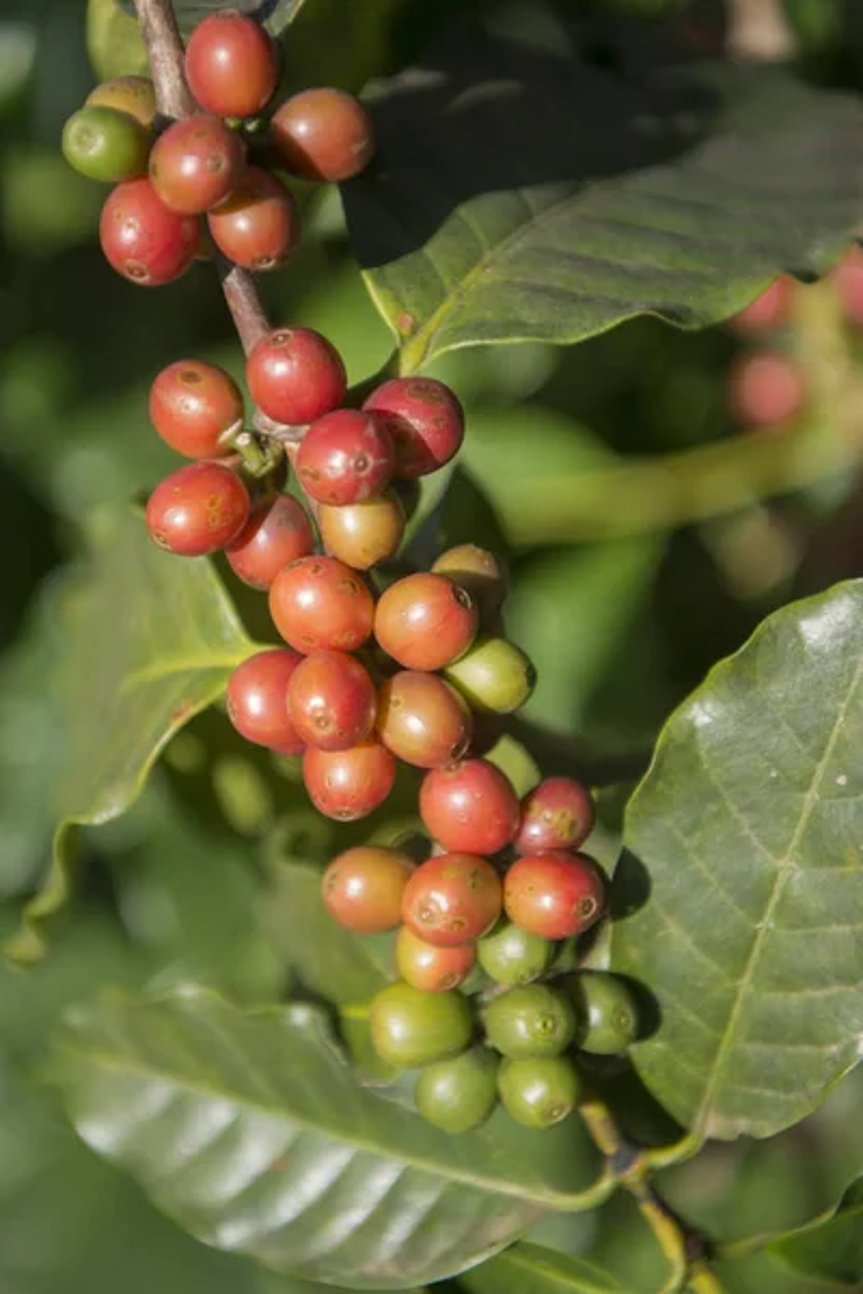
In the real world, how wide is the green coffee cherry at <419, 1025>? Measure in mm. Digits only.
11
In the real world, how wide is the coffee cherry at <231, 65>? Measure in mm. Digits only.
12
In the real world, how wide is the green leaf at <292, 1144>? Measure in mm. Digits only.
35
